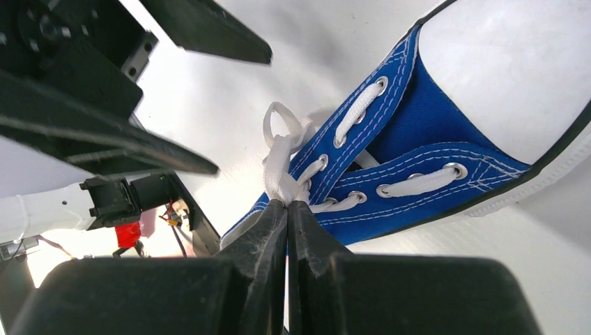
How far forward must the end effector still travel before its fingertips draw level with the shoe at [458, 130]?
0.3 inches
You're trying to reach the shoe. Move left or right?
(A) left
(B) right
B
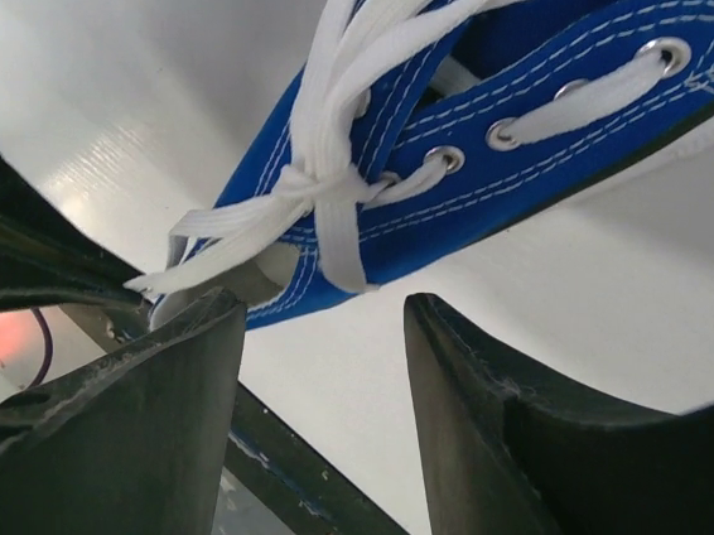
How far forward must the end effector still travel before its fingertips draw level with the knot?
0.3 inches
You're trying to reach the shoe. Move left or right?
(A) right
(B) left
A
